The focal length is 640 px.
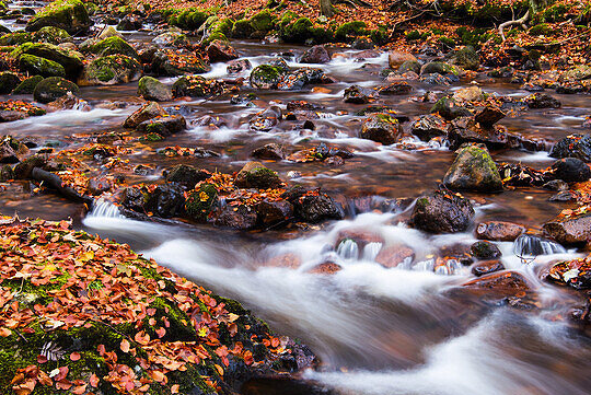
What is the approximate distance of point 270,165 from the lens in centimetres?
901

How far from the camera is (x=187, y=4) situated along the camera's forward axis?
74.2 ft

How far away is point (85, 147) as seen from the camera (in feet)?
31.5

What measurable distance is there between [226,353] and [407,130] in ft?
22.0

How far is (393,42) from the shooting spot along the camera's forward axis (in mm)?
17597

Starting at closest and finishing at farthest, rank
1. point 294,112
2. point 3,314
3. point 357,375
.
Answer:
point 3,314, point 357,375, point 294,112

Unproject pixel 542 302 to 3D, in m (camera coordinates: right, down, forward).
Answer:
(2.18, 0.91, 5.75)

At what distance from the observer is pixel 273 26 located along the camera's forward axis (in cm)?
1911

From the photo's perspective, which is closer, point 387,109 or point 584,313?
point 584,313

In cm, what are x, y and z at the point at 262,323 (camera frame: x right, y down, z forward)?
(-27, 101, 526)

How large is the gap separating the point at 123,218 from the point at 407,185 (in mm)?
3561

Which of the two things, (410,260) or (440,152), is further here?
(440,152)

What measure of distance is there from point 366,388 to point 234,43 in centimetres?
1550

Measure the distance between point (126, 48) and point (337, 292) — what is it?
38.0 ft

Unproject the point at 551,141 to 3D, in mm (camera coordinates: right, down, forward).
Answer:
(3874, -863, 9646)

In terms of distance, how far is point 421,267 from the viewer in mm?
6484

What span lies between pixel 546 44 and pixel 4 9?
18.9 m

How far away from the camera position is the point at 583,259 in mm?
6156

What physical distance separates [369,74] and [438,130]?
5.32 m

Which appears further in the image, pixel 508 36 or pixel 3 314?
pixel 508 36

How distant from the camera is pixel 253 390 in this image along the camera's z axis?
14.8 ft

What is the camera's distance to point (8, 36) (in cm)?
1634

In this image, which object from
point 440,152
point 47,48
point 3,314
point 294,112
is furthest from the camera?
point 47,48
